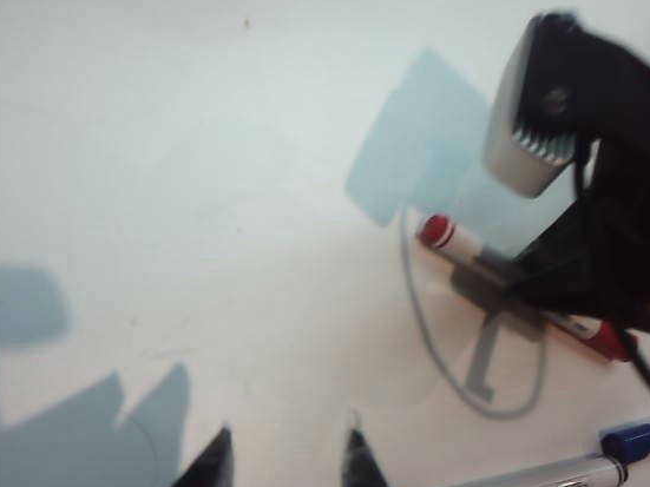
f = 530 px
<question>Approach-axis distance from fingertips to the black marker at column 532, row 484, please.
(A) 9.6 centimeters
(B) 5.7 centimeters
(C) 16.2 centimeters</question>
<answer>(A)</answer>
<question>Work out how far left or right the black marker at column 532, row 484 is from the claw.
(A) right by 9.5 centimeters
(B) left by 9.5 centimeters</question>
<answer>(A)</answer>
